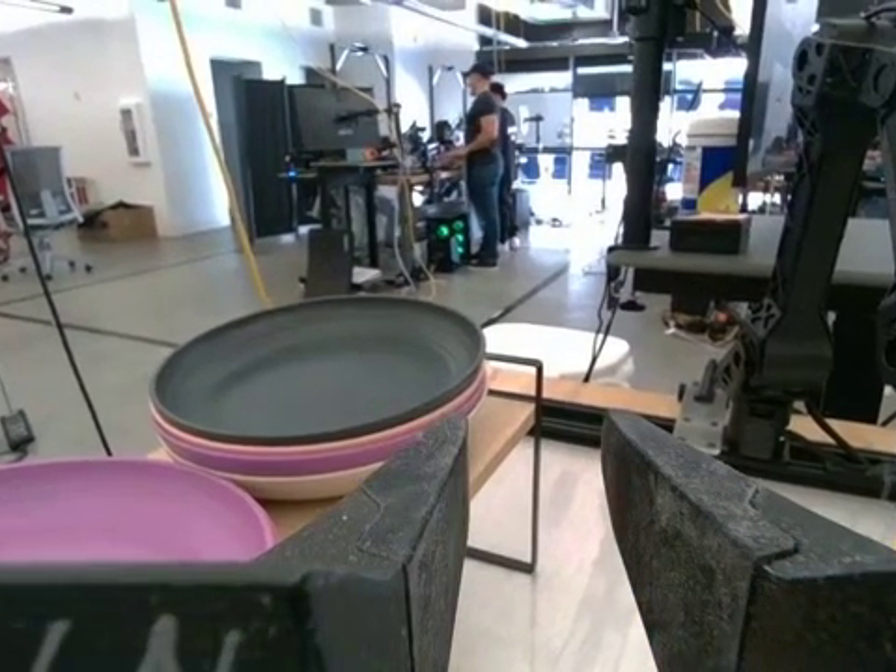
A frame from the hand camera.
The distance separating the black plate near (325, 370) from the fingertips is 31 centimetres.
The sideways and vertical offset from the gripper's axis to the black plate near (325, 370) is 11 centimetres left and 10 centimetres down.
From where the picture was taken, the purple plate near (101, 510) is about 28 centimetres away.
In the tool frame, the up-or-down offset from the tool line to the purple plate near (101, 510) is 11 centimetres down.
